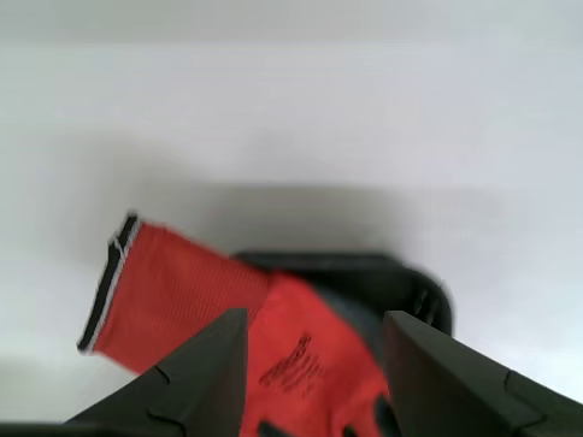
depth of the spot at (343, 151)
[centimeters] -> 28.0
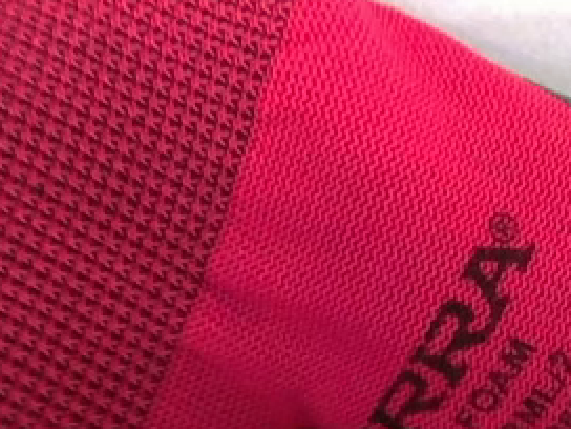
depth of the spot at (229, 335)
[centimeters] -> 10.7
